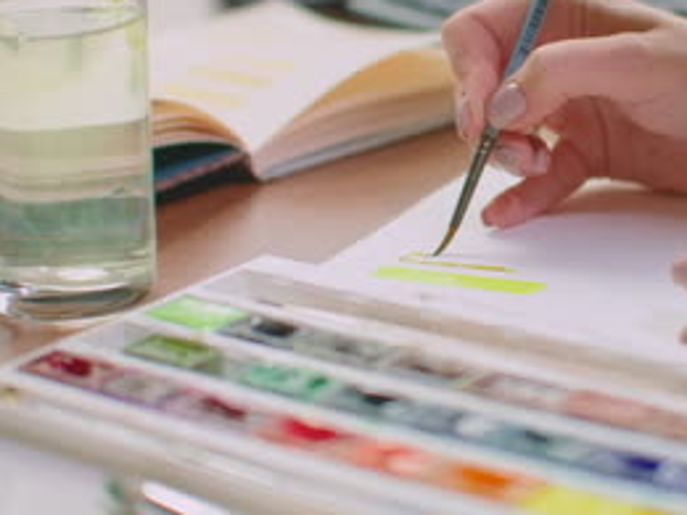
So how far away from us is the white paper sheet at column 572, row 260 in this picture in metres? 0.865
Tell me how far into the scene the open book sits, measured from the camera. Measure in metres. 0.983
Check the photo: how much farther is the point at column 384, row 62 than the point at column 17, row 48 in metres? 0.188
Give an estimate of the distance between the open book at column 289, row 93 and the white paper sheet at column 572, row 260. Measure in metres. 0.175
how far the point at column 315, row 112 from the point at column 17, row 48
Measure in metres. 0.186
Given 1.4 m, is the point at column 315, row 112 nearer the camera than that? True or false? True.
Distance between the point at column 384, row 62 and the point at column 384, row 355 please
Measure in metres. 0.255
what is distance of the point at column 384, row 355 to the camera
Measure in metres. 0.759
